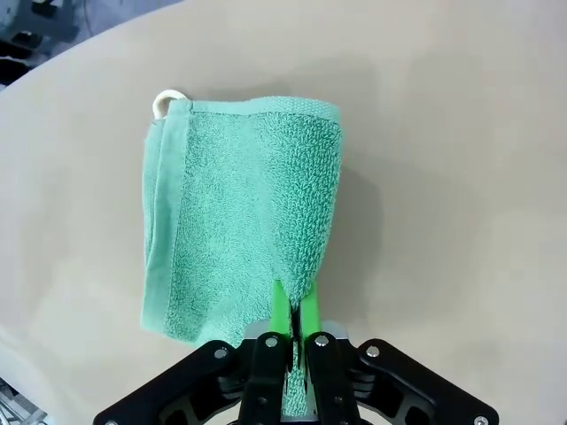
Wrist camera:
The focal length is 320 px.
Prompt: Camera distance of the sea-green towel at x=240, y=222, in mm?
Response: Roughly 158 millimeters.

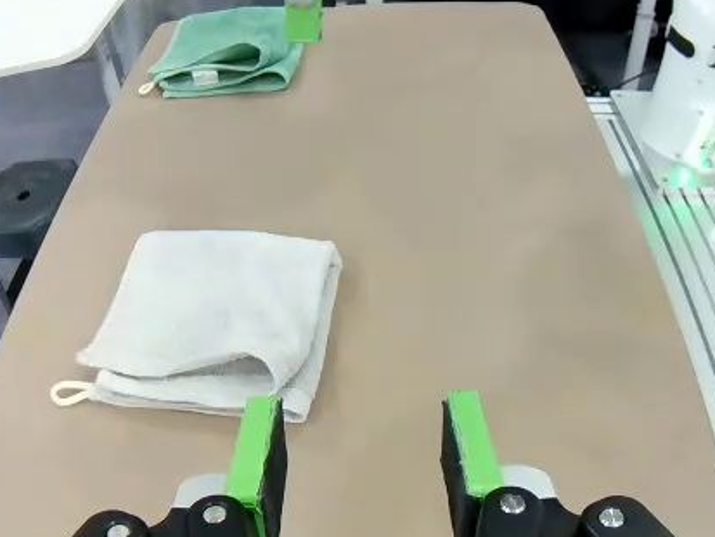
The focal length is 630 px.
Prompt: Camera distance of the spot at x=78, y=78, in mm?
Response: Roughly 2582 millimeters.

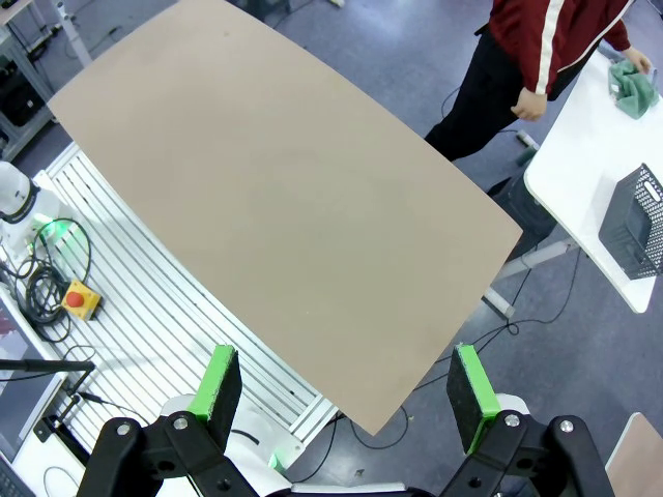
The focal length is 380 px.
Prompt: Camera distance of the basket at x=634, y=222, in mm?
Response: Roughly 936 millimeters.

